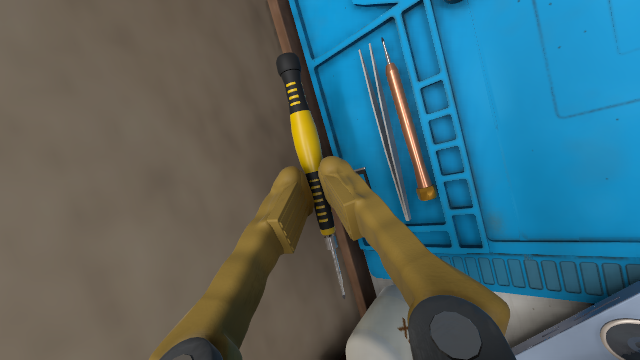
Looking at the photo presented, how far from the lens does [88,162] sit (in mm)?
189

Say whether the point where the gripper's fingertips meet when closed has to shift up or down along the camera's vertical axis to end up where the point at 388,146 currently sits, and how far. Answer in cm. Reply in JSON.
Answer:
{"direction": "up", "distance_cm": 2.4}

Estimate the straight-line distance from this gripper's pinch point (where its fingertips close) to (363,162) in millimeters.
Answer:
53

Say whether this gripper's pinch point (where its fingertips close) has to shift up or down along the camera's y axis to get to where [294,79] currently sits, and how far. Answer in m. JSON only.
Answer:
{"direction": "up", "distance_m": 0.057}

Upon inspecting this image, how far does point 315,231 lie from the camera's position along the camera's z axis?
0.368m

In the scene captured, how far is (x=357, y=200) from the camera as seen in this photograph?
3.75 inches

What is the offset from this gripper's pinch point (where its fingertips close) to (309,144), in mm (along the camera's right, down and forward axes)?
(-3, -21, -7)

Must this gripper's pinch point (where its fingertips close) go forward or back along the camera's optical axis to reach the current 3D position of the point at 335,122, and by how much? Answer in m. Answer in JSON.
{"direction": "forward", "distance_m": 0.045}

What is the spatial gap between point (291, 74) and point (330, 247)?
0.325 ft

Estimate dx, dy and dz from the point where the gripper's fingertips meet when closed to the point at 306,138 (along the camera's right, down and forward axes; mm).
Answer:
(-5, -24, -7)

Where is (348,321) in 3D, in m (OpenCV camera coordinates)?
(0.047, 0.235, 0.391)

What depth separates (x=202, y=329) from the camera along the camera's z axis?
0.221 feet

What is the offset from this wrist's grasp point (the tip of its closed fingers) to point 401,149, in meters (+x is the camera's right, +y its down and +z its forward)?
(0.056, -0.021, 0.019)

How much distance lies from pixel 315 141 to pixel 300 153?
0.011 metres

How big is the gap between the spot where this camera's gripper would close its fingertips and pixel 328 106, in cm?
7.4

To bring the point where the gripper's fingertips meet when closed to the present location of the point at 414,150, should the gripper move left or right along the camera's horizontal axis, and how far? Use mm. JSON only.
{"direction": "right", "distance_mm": 59}

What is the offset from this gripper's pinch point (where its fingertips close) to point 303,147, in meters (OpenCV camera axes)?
(-0.007, -0.019, -0.007)

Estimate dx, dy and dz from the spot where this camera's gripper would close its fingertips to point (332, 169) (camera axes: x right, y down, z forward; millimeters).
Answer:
(8, -7, -19)

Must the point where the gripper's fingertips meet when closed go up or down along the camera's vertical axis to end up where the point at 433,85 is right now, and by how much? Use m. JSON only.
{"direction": "up", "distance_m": 0.055}
